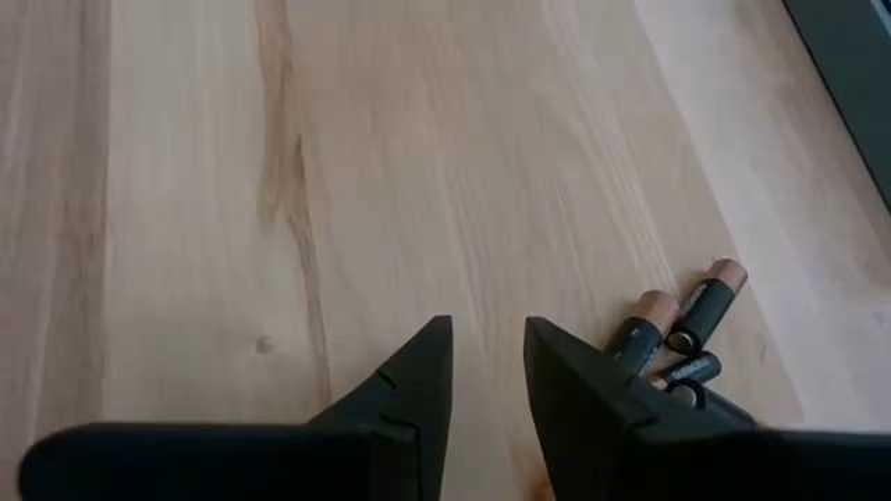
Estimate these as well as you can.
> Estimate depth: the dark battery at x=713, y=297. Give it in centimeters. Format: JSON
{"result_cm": 16.7}
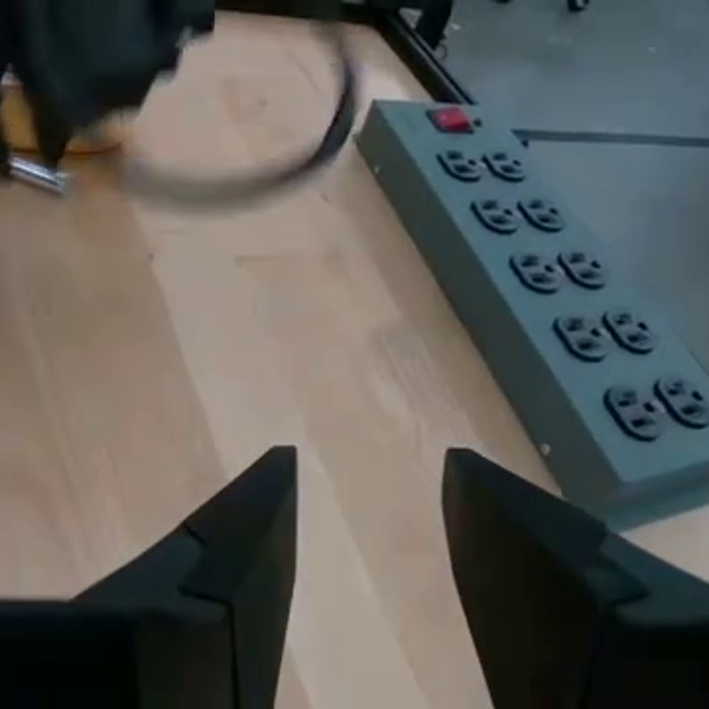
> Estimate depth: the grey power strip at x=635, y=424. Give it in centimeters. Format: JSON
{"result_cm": 32.5}
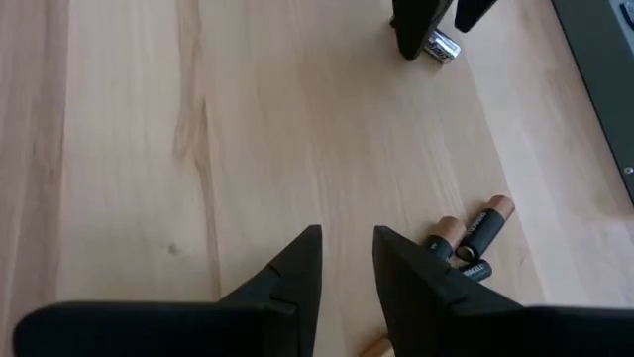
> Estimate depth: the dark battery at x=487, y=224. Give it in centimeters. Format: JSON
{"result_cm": 17.1}
